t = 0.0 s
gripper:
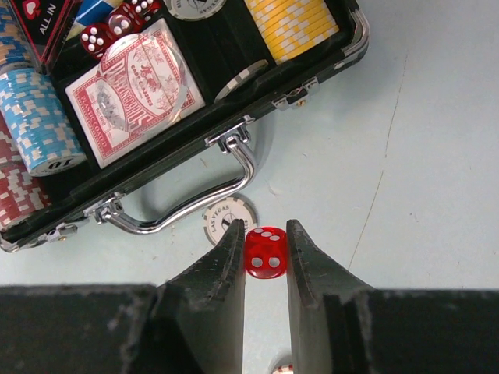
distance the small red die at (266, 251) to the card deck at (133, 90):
152 millimetres
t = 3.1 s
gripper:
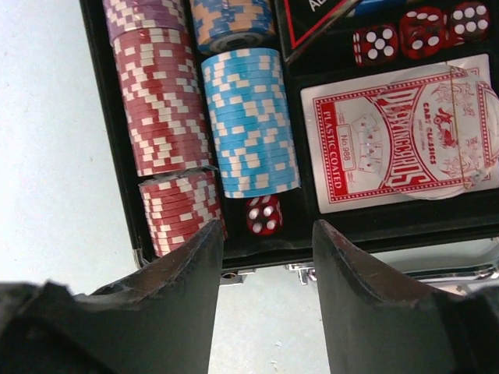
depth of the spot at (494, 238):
155 millimetres
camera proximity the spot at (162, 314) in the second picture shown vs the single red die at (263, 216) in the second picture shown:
the spot at (162, 314) in the second picture shown
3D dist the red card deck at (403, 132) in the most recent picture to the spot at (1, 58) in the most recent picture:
250 millimetres
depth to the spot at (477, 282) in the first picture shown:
194 millimetres
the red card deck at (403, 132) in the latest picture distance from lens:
159 millimetres
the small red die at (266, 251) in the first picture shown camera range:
133 millimetres
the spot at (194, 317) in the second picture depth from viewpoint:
96 millimetres
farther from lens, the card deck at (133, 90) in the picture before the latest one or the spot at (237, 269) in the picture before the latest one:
the card deck at (133, 90) in the picture before the latest one
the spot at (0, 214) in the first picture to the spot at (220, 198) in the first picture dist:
153 millimetres
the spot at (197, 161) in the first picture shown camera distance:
246 millimetres
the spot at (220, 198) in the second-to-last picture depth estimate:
234 millimetres
